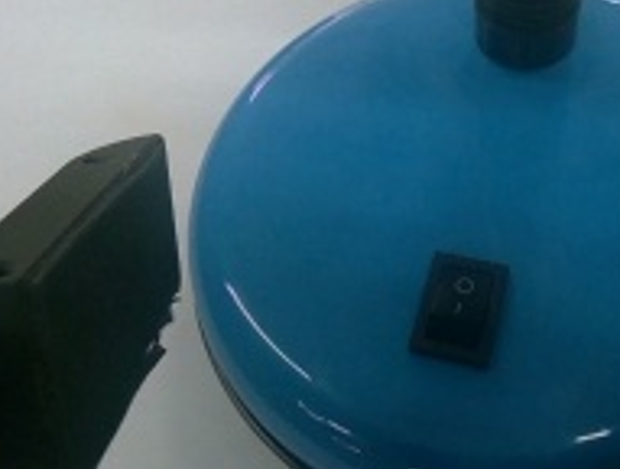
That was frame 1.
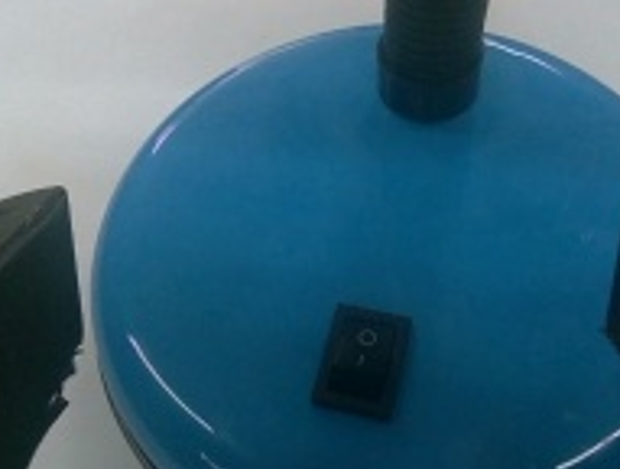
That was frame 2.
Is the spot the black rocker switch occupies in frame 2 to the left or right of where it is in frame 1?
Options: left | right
left
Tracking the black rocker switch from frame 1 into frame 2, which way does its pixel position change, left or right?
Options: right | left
left
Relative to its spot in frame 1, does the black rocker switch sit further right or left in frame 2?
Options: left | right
left
